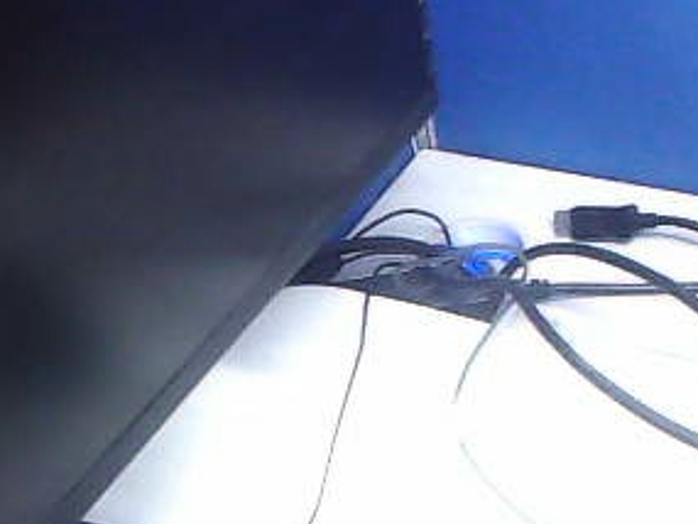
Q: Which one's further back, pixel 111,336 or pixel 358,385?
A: Pixel 358,385
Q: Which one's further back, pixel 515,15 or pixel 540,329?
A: Pixel 515,15
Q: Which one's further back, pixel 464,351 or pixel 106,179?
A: Pixel 464,351
